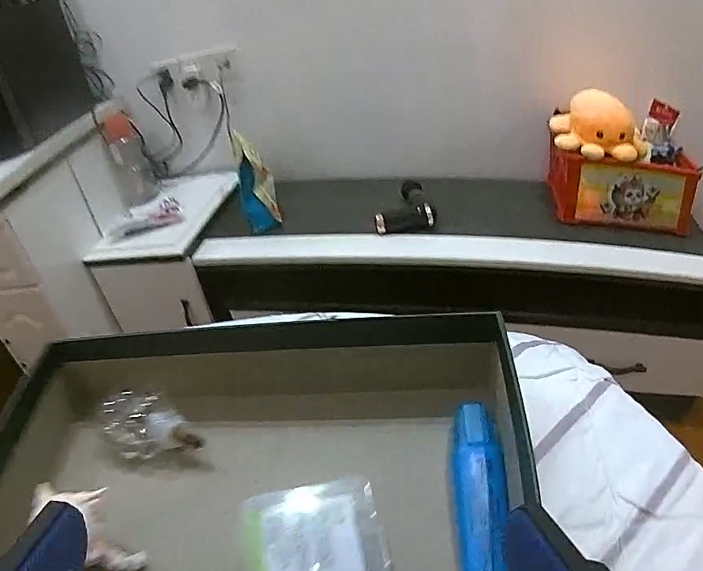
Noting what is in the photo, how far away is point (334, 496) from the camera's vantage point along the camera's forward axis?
7.83 inches

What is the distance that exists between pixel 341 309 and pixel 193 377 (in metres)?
0.808

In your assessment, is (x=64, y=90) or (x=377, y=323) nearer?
(x=377, y=323)

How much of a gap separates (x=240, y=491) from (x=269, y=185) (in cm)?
93.0

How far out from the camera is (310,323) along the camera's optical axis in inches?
10.38

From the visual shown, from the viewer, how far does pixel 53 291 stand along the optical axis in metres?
0.998

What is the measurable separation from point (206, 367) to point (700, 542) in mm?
293

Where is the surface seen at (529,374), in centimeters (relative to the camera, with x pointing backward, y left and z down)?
(-28.6, -10.9, 5.0)

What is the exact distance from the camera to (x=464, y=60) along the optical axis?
104.4 cm

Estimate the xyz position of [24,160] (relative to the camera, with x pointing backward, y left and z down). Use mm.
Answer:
(-910, 703, -311)

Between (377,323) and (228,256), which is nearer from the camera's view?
(377,323)

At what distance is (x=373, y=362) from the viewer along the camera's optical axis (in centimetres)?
26.9

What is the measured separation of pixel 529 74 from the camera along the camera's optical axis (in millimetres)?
1031

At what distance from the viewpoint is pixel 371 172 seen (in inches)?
49.36

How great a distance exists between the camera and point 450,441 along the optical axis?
0.253 m

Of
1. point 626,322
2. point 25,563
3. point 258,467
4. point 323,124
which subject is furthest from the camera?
point 323,124

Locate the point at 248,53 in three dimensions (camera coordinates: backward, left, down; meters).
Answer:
(-1.111, 0.232, -0.577)

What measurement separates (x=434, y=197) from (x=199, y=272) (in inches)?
21.91

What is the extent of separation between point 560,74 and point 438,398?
1.031 m

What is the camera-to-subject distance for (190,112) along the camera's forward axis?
3.991 ft

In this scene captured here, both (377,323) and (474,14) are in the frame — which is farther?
(474,14)

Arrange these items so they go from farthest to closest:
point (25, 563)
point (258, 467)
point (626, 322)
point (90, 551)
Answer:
1. point (626, 322)
2. point (258, 467)
3. point (90, 551)
4. point (25, 563)

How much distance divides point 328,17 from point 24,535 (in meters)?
1.172
